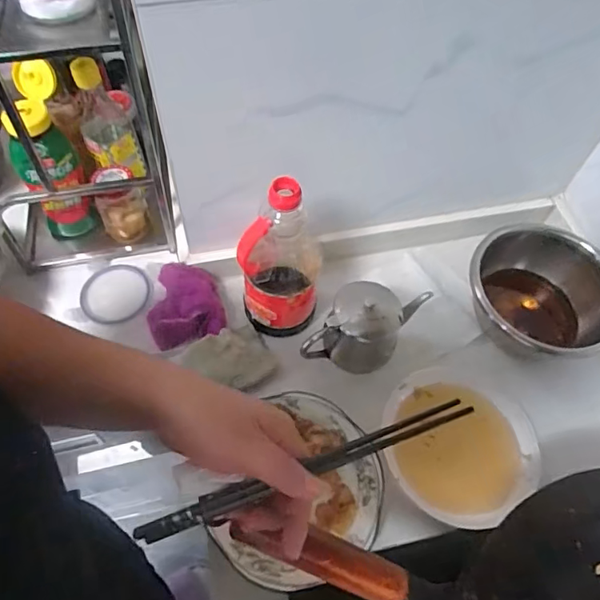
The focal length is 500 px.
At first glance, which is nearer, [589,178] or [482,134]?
[482,134]

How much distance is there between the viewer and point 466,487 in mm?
616

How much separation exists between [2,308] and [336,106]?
14.93 inches

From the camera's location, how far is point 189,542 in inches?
50.12

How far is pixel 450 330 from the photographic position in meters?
0.722

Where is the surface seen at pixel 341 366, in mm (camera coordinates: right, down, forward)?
(53, 84, 680)

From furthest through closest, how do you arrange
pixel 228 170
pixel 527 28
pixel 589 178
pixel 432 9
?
pixel 589 178 > pixel 228 170 > pixel 527 28 > pixel 432 9

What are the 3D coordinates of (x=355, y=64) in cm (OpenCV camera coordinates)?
(5.5, -23.9, 48.7)

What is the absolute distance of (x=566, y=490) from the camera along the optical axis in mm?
471

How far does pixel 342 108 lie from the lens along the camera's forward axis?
0.535 meters

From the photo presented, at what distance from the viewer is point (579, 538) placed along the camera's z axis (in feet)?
1.645

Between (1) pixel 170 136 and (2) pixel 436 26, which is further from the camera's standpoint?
(1) pixel 170 136

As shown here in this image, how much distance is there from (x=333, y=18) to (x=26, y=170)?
46.3 cm

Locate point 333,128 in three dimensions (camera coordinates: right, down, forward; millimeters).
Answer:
(37, -199, 559)

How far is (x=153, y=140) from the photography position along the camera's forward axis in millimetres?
600

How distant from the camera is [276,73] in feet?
1.591

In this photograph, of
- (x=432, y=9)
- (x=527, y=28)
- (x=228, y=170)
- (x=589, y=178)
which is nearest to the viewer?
(x=432, y=9)

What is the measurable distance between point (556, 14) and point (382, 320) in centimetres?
36.5

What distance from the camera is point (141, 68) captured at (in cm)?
50.3

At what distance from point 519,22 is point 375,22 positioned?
154mm

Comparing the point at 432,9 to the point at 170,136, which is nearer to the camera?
the point at 432,9

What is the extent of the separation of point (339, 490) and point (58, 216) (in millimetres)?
546

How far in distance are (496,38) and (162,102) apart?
351mm
